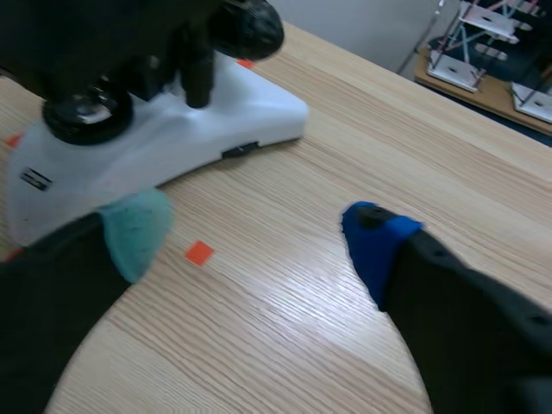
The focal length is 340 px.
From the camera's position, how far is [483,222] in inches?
15.38

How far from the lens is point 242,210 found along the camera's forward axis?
1.112 feet

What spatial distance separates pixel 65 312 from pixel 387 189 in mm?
357

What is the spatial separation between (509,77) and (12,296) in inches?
55.92

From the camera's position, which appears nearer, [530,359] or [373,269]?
[530,359]

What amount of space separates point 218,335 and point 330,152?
243 millimetres

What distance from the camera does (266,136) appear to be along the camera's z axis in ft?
1.202

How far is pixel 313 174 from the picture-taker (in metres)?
0.381

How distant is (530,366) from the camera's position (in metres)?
0.061

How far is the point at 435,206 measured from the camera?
0.390m

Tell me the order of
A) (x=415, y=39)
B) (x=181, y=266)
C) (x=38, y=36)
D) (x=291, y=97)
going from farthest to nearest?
(x=415, y=39) > (x=291, y=97) > (x=181, y=266) > (x=38, y=36)

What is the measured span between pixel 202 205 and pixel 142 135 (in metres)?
0.087

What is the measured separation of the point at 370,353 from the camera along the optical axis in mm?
286

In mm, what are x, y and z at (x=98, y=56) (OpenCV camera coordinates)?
(-87, -71, 158)

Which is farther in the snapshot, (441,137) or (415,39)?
(415,39)

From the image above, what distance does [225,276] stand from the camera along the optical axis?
0.299 metres

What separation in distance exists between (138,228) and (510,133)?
0.554 metres

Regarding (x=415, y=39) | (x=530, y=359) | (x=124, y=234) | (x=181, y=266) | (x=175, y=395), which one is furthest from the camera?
(x=415, y=39)

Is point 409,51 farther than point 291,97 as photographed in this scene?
Yes

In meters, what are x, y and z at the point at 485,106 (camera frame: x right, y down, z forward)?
(0.622, -0.302, 1.019)

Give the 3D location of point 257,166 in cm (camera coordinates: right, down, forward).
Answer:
(-2.7, -4.2, 37.3)

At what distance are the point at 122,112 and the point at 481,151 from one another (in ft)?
1.461

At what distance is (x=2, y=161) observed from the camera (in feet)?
1.037
